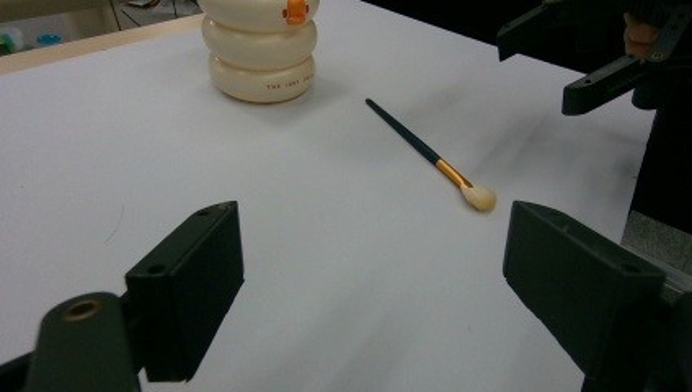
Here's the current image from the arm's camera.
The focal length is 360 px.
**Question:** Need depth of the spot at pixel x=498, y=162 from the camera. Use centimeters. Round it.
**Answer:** 31 centimeters or so.

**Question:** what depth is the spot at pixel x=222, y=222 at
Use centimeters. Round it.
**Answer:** 9 centimeters, roughly.

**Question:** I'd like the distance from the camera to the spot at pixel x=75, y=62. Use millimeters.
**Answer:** Roughly 356 millimeters from the viewpoint.

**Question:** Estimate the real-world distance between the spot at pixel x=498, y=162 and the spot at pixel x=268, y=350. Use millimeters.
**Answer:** Somewhere around 240 millimeters.

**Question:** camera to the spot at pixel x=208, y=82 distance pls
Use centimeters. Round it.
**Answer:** 36 centimeters from the camera.

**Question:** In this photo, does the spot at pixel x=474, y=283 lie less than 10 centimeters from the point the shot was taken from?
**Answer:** No

